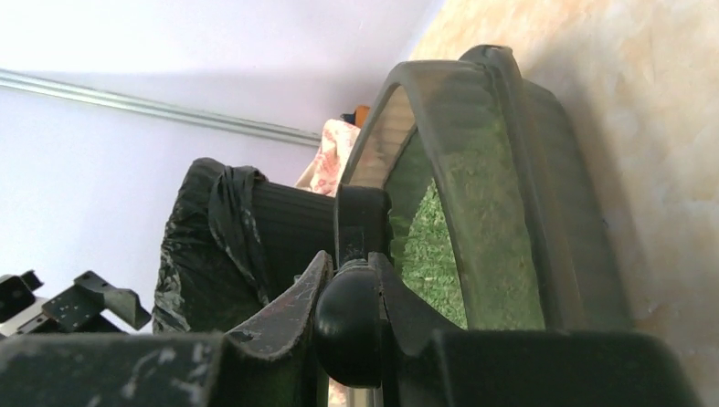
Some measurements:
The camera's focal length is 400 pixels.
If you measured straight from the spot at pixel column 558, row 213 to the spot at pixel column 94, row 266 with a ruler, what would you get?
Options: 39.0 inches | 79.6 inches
39.0 inches
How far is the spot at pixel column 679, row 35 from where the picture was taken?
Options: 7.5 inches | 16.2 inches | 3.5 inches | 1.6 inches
7.5 inches
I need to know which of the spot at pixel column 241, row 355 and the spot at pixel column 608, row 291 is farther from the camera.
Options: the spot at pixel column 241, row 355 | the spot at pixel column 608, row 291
the spot at pixel column 608, row 291
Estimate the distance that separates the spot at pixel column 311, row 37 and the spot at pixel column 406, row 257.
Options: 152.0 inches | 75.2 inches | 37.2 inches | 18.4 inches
18.4 inches
